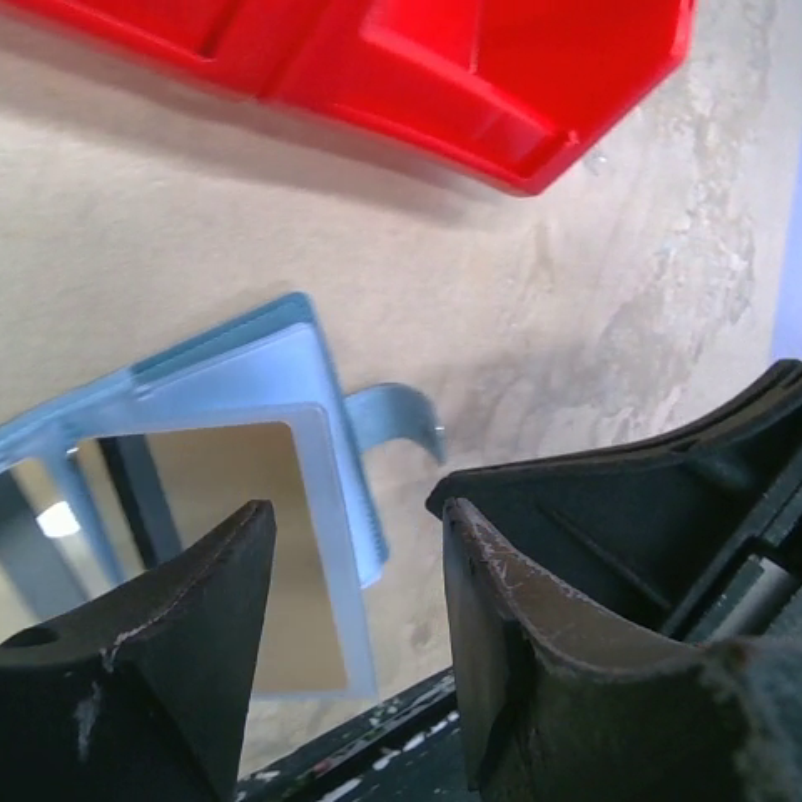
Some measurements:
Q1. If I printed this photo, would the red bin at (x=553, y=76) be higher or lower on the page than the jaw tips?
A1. The red bin at (x=553, y=76) is higher in the photo.

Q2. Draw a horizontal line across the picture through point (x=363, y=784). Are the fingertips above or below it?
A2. In the picture, the fingertips are above point (x=363, y=784).

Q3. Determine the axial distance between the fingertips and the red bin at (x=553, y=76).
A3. Roughly 5.7 in.

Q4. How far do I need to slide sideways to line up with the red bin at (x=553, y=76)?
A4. It comes to 2.5 in to the right.

